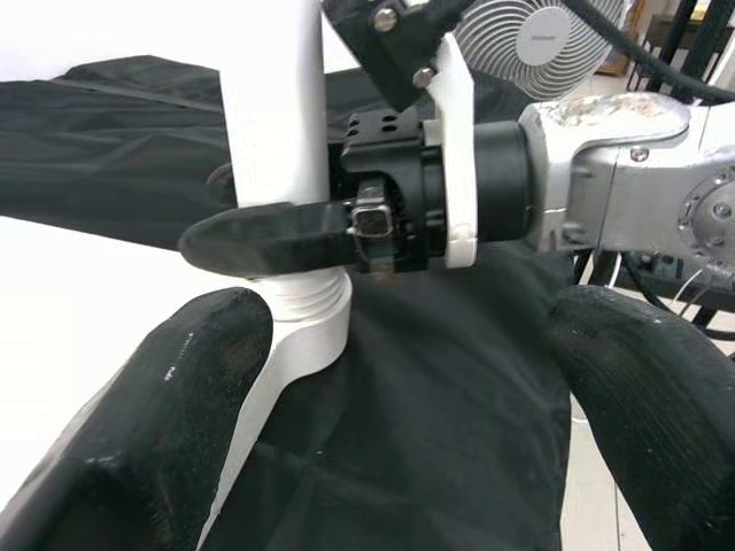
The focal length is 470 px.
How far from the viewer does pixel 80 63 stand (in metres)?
0.527

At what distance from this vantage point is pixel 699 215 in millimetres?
148

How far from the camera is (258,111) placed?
5.76 inches

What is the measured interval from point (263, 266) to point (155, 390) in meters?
0.089

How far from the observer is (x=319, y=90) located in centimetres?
15.0

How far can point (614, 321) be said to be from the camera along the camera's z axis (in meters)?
0.079

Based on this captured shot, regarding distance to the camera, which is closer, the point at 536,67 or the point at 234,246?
the point at 234,246

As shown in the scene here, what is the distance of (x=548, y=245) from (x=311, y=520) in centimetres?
12.0

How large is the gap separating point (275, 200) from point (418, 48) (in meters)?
0.067

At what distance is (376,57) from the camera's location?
124 millimetres

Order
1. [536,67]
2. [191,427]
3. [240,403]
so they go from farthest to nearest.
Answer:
[536,67] → [240,403] → [191,427]

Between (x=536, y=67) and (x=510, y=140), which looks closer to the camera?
(x=510, y=140)

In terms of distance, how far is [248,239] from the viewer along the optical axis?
0.145m

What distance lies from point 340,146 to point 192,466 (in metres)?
0.122

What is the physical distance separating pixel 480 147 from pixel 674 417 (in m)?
0.107

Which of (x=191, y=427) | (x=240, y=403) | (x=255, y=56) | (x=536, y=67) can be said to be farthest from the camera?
(x=536, y=67)

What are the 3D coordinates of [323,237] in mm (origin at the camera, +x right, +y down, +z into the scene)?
(-15, -12, 142)

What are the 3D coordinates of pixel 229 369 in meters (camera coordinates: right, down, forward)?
(-0.024, 0.016, 0.079)

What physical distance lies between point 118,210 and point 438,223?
227mm

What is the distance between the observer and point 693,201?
0.146 meters

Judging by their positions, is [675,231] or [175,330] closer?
[175,330]

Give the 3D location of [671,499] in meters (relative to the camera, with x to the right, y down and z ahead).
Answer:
(0.041, 0.031, 0.064)

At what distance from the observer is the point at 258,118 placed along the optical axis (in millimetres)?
148
